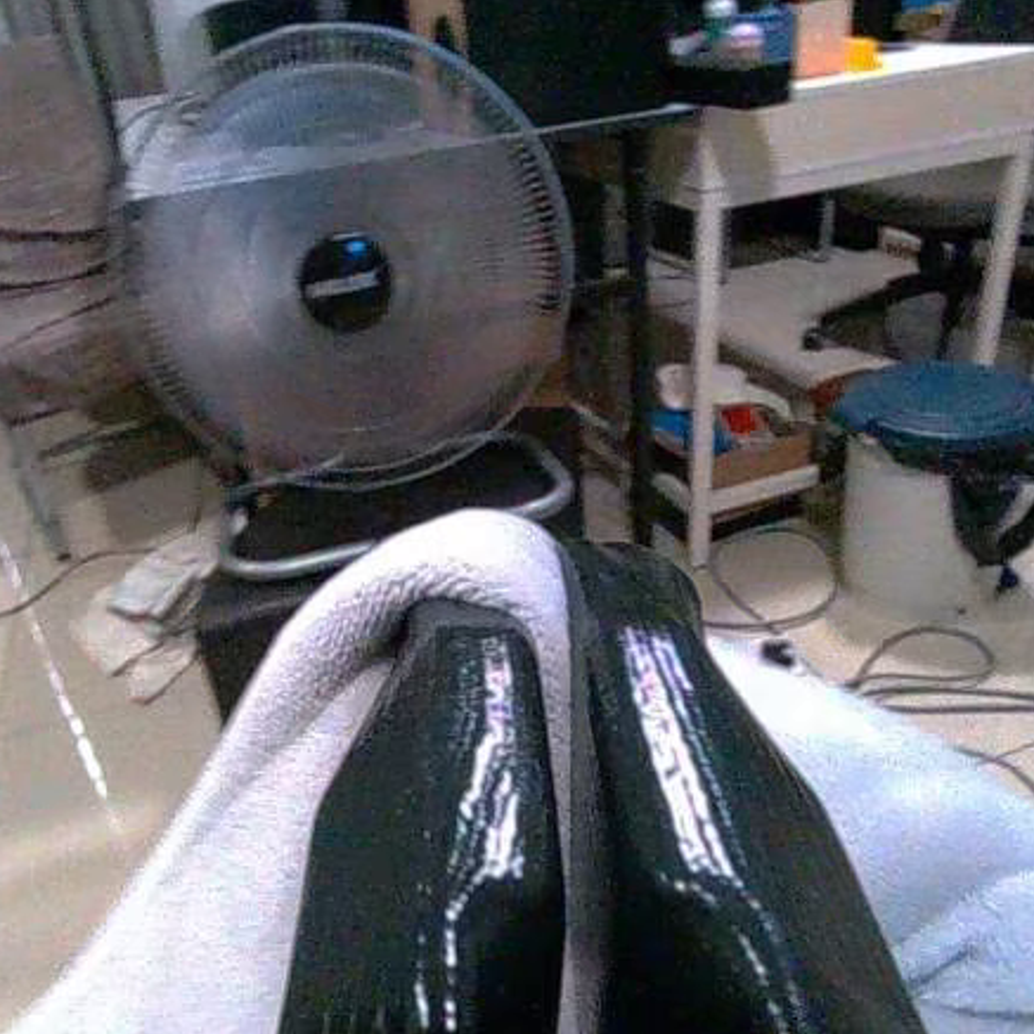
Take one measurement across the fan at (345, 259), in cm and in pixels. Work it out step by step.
Real span ≈ 46.7 cm
Opposite edges: (344, 491), (348, 25)
Span in pixels = sqrt((348 - 344)^2 + (491 - 25)^2) = 466 px
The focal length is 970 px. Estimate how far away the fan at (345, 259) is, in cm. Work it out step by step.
Depth = focal length * real span / span in pixels = 970 * 46.7 / 466 = 97.2 cm
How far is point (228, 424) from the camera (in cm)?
100.3
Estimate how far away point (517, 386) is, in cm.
101.0
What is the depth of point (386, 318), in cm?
94.8
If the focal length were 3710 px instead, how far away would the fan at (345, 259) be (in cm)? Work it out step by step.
Depth = focal length * real span / span in pixels = 3710 * 46.7 / 466 = 371.8 cm
